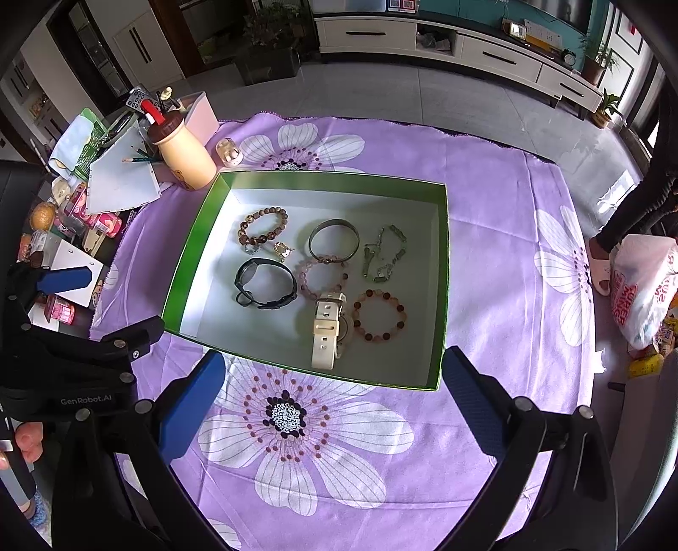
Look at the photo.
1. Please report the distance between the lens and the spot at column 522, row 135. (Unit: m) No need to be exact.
Roughly 0.96 meters from the viewpoint.
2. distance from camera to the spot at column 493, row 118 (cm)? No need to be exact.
About 101 centimeters.
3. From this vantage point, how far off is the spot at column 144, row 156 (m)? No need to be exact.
That's 0.33 meters.
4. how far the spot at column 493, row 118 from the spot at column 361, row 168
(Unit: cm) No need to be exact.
Straight line: 124 centimeters.
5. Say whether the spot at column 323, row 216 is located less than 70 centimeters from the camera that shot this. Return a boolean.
true
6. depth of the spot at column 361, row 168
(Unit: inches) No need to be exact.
14 inches or so.
